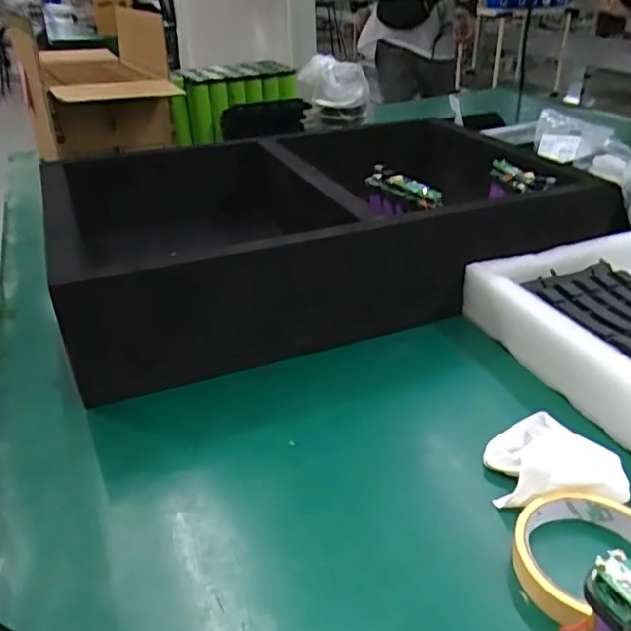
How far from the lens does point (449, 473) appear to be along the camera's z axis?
0.424m

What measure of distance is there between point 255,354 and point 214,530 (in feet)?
0.612

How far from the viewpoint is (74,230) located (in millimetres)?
785

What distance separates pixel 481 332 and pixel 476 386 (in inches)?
3.80

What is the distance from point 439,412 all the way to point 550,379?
0.108m

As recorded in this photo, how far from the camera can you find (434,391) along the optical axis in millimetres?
491

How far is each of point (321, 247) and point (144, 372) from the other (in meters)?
0.183

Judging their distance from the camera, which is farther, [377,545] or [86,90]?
[86,90]

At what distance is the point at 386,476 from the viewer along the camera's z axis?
1.391 feet

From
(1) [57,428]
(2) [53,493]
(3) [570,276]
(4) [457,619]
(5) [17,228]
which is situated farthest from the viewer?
(5) [17,228]

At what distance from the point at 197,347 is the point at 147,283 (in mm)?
83

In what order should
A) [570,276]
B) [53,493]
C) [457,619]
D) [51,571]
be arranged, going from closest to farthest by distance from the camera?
[457,619], [51,571], [53,493], [570,276]

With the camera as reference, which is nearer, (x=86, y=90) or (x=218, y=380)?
(x=218, y=380)

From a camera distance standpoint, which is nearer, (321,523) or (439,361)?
(321,523)

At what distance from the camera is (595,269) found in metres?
0.594

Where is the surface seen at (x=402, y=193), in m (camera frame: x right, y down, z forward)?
(0.098, -0.138, 0.669)

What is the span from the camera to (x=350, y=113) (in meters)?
1.151

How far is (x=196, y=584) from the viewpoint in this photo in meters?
0.353

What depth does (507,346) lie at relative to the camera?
558mm

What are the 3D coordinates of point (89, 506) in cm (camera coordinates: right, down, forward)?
(-15.6, 13.1, 40.9)

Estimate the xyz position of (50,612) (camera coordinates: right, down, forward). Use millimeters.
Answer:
(-155, 174, 347)

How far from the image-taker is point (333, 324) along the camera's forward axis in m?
0.555

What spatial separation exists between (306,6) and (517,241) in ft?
2.891
